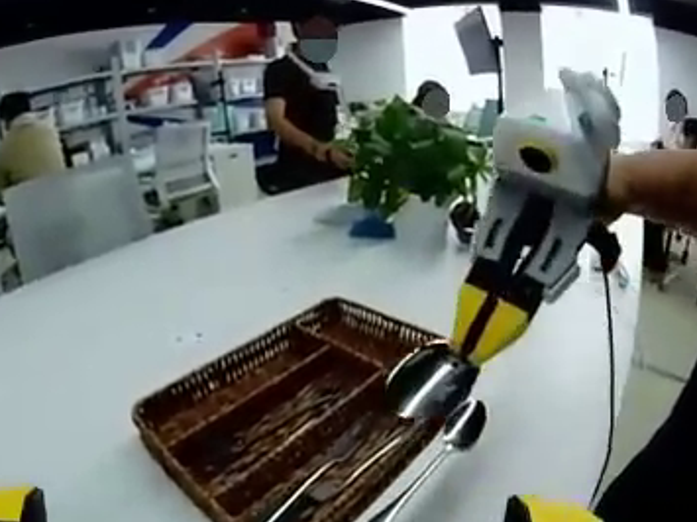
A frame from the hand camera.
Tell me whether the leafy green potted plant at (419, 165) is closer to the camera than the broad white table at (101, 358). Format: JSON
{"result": false}
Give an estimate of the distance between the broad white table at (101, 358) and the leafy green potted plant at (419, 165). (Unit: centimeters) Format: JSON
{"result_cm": 70.6}
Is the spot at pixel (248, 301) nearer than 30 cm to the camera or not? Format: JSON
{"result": false}
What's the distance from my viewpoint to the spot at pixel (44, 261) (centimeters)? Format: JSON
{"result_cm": 102.0}
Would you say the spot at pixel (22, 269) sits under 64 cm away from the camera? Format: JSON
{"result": false}
